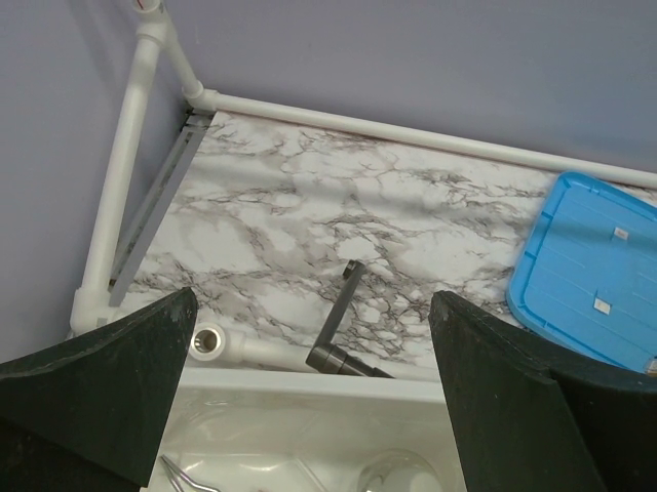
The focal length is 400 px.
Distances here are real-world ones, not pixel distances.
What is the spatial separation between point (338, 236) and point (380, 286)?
93 mm

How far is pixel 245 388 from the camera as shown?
25.3cm

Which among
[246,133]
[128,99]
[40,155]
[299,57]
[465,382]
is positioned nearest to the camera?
[465,382]

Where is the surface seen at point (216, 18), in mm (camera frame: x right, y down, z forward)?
(-164, -331, 567)

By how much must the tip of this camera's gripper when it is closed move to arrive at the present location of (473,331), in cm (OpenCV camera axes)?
(4.3, 0.2, -4.5)

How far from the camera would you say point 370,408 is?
27.8cm

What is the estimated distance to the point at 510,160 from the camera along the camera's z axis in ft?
2.223

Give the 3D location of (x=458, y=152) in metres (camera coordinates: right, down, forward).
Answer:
(0.216, -0.168, 0.682)

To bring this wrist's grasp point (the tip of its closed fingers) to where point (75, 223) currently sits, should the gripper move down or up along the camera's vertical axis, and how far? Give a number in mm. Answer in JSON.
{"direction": "up", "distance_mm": 49}

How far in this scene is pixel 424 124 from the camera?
67.2 centimetres

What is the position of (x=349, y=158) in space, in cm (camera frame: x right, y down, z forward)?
(2.9, -14.9, 64.6)

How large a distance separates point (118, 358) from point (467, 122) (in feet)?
2.193

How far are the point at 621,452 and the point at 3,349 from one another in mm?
484

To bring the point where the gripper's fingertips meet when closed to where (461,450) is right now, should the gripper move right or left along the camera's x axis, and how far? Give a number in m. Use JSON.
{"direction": "right", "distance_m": 0.044}

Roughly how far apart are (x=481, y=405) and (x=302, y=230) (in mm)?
465

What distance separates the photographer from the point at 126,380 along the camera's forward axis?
98 millimetres

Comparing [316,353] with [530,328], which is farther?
[530,328]

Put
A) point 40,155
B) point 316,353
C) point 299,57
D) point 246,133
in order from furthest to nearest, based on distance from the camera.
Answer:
1. point 246,133
2. point 299,57
3. point 40,155
4. point 316,353

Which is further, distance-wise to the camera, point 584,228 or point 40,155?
point 584,228

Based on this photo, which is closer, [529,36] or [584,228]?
[529,36]

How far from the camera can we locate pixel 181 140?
647 mm

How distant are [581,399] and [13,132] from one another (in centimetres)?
44.4

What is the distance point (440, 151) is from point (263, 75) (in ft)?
1.043

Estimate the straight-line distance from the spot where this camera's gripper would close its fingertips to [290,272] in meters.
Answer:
0.367

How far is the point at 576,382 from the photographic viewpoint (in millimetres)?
64

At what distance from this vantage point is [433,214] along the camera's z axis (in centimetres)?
59.9

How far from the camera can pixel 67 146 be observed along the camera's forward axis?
417 millimetres
